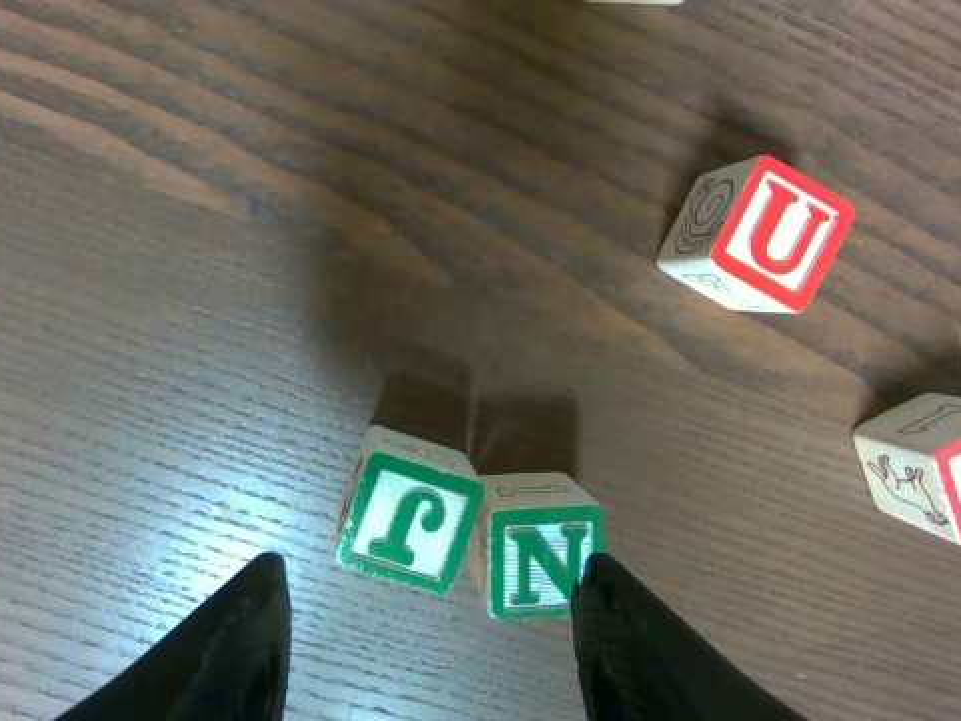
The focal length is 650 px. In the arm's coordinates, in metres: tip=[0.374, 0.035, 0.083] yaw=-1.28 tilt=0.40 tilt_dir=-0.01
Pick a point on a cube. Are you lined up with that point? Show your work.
Cube: at (411, 509)
Going straight down, the gripper lands at: (390, 483)
Offset right in the image ~ 0.004 m
Offset up in the image ~ -0.007 m
Image right, in the arm's axes = (cos(yaw), sin(yaw)) = (cos(-1.28), sin(-1.28)) = (0.287, -0.958)
Image up, in the arm's axes = (-sin(yaw), cos(yaw)) = (0.958, 0.287)
Move = offset right * image right + offset up * image up = 0.004 * (0.287, -0.958) + (-0.007) * (0.958, 0.287) = (-0.006, -0.006) m
Target = tip + move = (0.374, 0.035) + (-0.006, -0.006) = (0.368, 0.029) m
Length of the move = sqrt((-0.006)**2 + (-0.006)**2) = 0.008 m
Lined up (within 0.02 m)? 0.008 < 0.02, so yes
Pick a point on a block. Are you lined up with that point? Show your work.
Block: at (763, 223)
Going straight down, the gripper lands at: (390, 483)
Offset right in the image ~ 0.091 m
Offset up in the image ~ 0.064 m
Image right, in the arm's axes = (cos(yaw), sin(yaw)) = (cos(-1.28), sin(-1.28)) = (0.287, -0.958)
Image up, in the arm's axes = (-sin(yaw), cos(yaw)) = (0.958, 0.287)
Move = offset right * image right + offset up * image up = 0.091 * (0.287, -0.958) + 0.064 * (0.958, 0.287) = (0.087, -0.069) m
Target = tip + move = (0.374, 0.035) + (0.087, -0.069) = (0.461, -0.034) m
Length of the move = sqrt(0.087**2 + (-0.069)**2) = 0.111 m
Lined up (within 0.02 m)? 0.111 >= 0.02, so no
